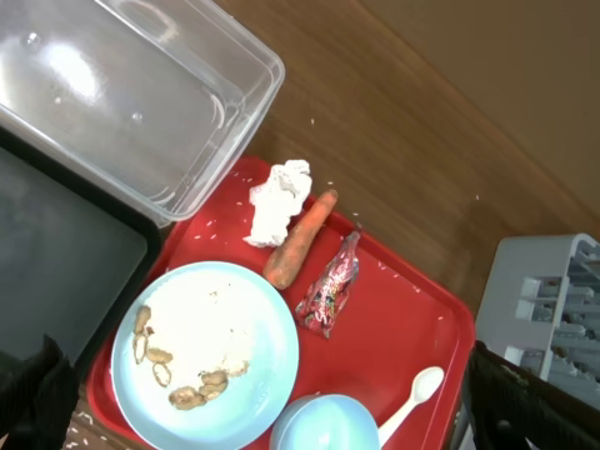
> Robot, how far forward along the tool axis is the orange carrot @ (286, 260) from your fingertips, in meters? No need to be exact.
Approximately 0.29 meters.
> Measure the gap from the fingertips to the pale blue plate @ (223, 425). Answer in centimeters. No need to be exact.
Close to 35 centimeters.
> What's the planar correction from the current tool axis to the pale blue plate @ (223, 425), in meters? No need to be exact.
The gripper should go 0.05 meters to the left and 0.28 meters down.
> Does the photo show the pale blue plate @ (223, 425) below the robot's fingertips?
Yes.
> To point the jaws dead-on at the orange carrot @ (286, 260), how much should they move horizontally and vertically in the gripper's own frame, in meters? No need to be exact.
The alignment correction needed for the orange carrot @ (286, 260) in the gripper's own frame is 0.02 meters to the right and 0.15 meters down.
